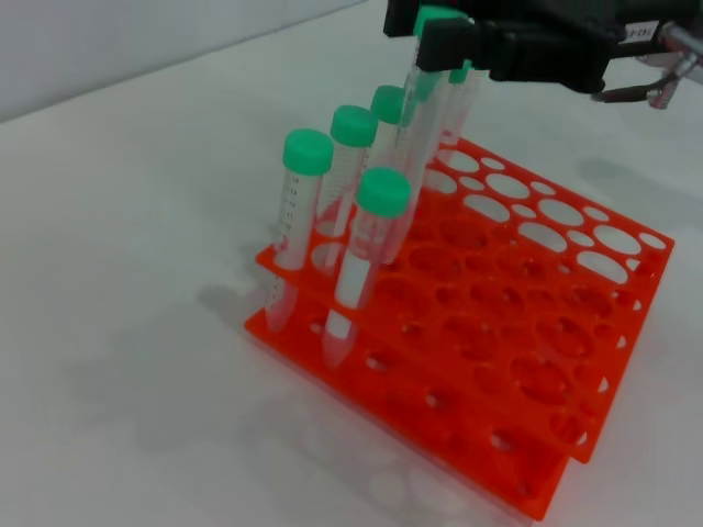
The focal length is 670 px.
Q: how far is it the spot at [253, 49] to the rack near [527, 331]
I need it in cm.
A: approximately 40.3cm
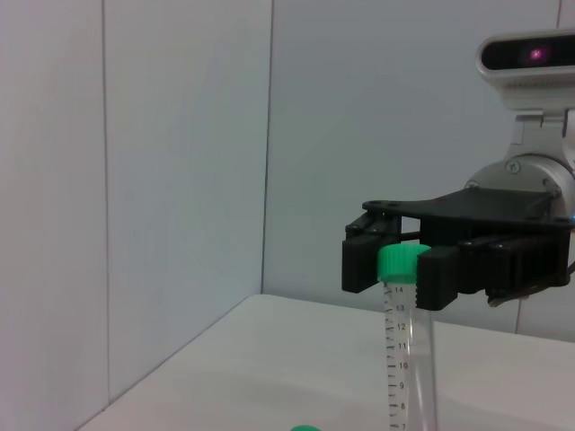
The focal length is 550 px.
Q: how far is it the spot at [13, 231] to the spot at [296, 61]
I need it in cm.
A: approximately 52.6cm
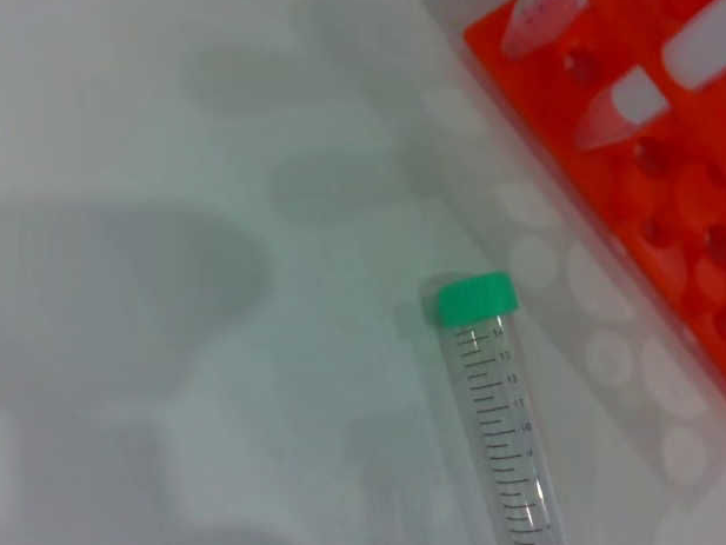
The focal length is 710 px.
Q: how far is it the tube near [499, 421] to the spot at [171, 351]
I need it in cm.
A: approximately 9.0cm
